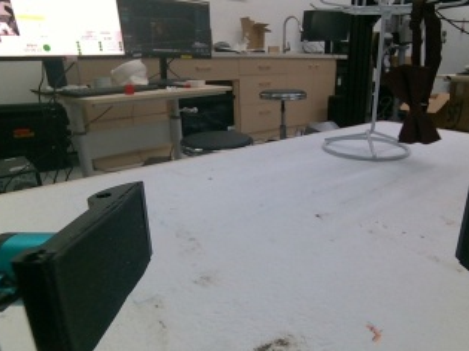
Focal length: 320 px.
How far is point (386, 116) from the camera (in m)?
3.343
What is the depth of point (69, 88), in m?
1.546
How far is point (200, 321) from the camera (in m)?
0.181
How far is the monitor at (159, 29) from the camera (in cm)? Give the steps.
Actual size ≈ 52.2 cm
Edge pixels: (122, 29), (210, 29)
Size in pixels = 210 − 122 = 88 px
Depth = focal length × actual size ÷ size in pixels = 320 × 52.2 ÷ 88 = 189.8 cm
